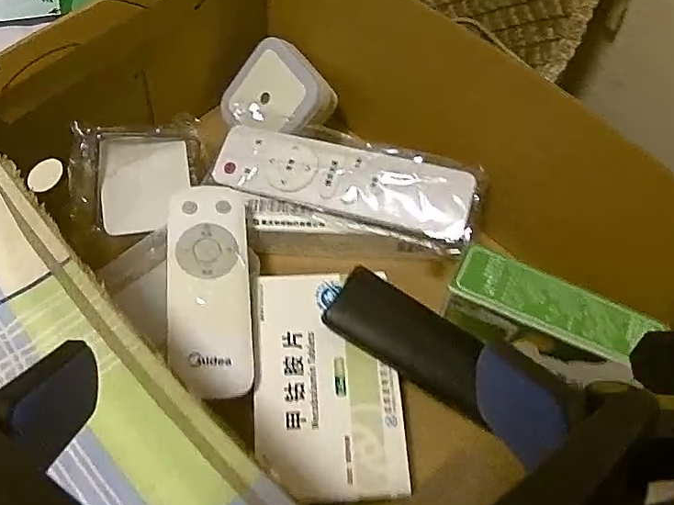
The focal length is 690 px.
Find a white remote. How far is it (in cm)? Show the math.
Pixel: (209, 288)
Opposite edges: (167, 294), (251, 291)
Apparent size = √((251 - 167)² + (294 - 291)²) = 84 px
Physical size ≈ 4.1 cm
Depth = focal length · physical size / apparent size = 690 · 4.1 / 84 = 33.7 cm
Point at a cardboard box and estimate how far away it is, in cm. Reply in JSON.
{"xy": [577, 201], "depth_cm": 32.7}
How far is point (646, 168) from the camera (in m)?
0.28
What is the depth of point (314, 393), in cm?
31.7
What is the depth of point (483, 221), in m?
0.40
